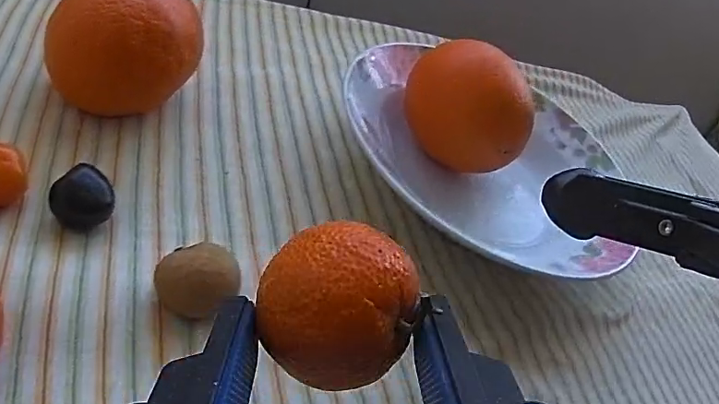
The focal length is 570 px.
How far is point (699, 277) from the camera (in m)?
0.316
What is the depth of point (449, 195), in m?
0.273
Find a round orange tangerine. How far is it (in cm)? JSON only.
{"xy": [339, 305], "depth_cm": 10.5}
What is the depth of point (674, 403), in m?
0.223
